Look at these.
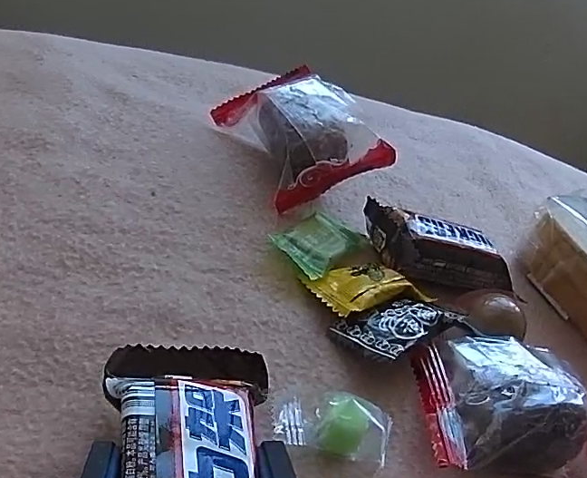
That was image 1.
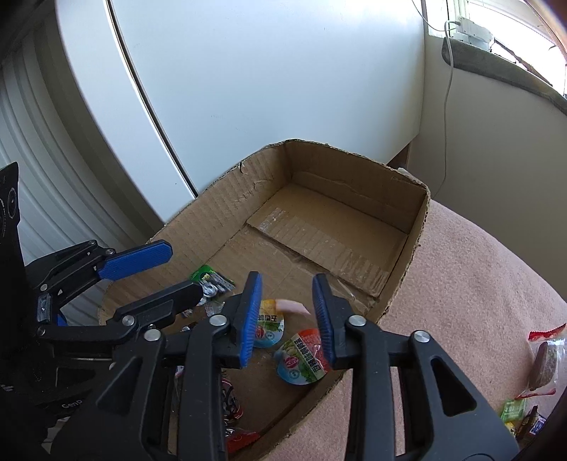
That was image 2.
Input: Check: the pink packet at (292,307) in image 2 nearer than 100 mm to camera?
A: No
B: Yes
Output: A
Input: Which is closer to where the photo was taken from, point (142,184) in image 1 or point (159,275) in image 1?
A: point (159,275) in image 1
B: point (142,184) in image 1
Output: A
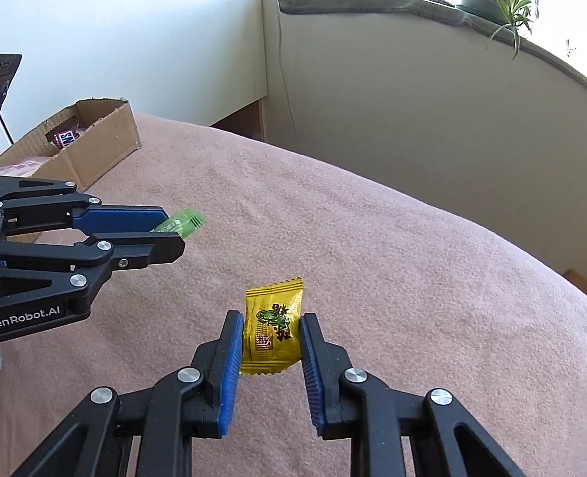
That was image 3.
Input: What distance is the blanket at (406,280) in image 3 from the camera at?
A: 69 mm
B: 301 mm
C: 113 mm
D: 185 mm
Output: D
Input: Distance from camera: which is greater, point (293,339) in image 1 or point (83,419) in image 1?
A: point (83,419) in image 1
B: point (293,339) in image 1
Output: B
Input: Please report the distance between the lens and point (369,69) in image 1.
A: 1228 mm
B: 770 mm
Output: B
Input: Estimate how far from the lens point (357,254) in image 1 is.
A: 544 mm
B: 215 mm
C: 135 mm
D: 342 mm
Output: B
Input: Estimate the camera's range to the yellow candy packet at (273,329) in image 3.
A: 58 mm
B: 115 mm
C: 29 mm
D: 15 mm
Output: B
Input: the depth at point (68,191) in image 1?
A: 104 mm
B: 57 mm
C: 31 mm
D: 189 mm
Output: D
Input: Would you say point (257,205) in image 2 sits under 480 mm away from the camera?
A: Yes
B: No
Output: A
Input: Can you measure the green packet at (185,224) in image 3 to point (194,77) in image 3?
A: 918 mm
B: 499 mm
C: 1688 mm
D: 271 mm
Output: B
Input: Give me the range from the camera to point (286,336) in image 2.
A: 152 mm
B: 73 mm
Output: A
